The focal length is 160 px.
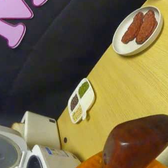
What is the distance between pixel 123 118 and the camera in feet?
1.314

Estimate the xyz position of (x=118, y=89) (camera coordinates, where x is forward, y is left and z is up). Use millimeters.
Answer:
(468, -103, -18)

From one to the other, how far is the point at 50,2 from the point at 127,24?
0.331 metres

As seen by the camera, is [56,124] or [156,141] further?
[56,124]

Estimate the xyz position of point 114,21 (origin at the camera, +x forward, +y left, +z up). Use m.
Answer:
(0.658, -0.127, 0.323)

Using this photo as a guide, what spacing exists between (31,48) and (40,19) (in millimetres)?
143

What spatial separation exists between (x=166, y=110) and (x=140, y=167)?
0.269 metres

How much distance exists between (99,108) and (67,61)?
31.1 cm

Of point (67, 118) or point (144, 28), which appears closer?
point (144, 28)

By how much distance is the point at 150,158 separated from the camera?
0.070 m

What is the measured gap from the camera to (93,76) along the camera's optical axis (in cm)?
62.8

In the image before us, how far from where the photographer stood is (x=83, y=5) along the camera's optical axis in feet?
1.962

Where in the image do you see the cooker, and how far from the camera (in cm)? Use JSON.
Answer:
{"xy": [49, 159], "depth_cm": 34.4}

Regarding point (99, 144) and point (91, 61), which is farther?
point (91, 61)

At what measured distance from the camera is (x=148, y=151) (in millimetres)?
67

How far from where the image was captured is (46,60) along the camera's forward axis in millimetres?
680

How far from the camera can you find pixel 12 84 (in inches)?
27.22

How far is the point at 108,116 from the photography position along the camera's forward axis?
45.3cm
